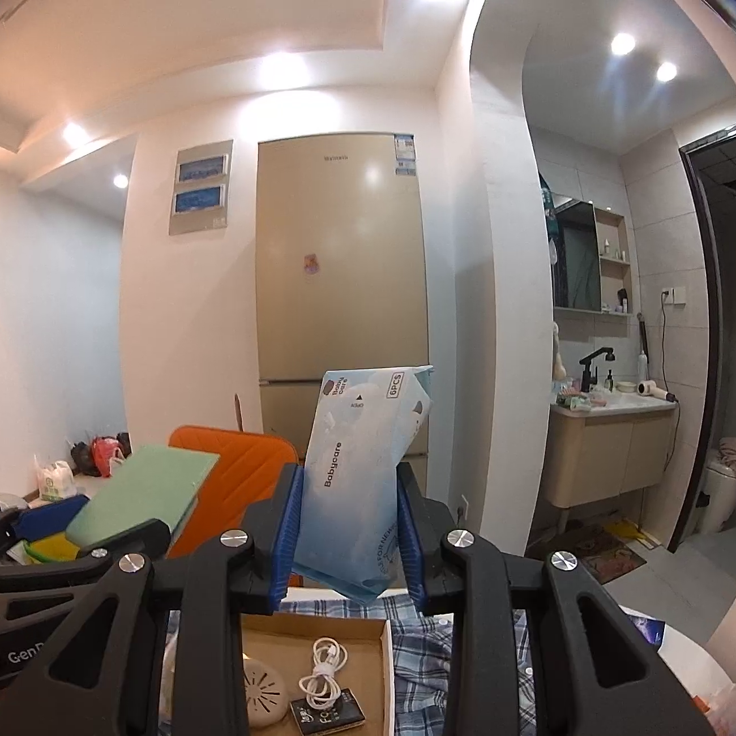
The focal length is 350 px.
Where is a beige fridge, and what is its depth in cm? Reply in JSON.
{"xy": [341, 297], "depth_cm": 99.7}
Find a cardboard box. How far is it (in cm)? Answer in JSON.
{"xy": [278, 640], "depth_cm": 33.5}
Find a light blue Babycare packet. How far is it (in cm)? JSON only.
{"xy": [369, 415], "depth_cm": 11.1}
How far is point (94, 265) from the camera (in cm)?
249.2
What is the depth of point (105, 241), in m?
2.572
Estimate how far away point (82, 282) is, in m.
2.380
